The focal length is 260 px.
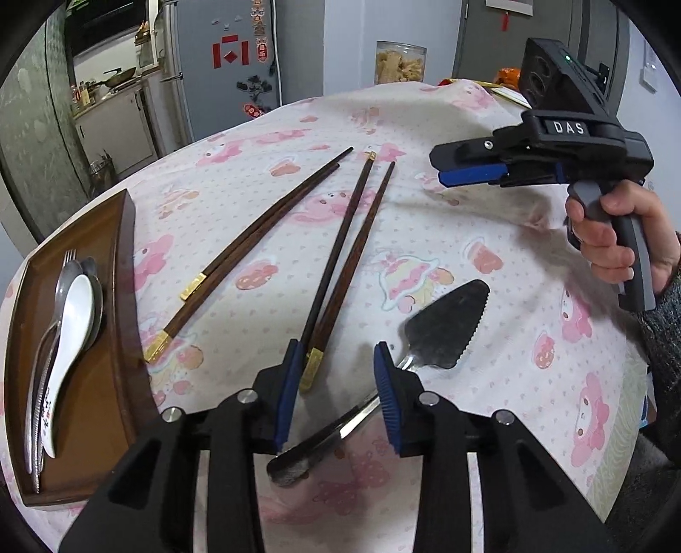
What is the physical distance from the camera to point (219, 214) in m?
0.21

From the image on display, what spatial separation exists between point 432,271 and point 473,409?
3.78 inches

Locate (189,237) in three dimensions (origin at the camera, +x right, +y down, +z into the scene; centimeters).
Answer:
(-12.4, -3.7, 19.1)

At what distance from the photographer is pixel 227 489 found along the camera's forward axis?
4.1 centimetres

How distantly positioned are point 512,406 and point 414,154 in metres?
0.29

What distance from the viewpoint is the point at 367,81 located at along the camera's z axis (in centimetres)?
78.2

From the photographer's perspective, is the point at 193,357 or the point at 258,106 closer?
the point at 193,357

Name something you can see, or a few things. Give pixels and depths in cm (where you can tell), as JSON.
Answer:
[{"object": "white ceramic spoon", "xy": [76, 306]}, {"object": "cake server", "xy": [447, 327], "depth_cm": 14.2}, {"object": "tray", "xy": [127, 255], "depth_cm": 16.3}, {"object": "desk", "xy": [489, 255], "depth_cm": 18.6}]

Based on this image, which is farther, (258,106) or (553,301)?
(258,106)

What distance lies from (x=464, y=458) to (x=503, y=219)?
0.24m

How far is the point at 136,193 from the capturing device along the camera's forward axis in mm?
244

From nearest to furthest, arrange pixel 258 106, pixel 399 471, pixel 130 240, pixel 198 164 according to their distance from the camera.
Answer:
pixel 399 471 → pixel 130 240 → pixel 198 164 → pixel 258 106

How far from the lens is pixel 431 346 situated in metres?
0.13

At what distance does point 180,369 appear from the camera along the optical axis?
123mm

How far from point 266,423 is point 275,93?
109.5cm

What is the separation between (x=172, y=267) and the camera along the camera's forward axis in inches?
6.68

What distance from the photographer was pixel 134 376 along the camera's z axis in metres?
0.10

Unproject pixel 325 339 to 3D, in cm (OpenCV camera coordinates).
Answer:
(-0.7, 3.1, 13.8)
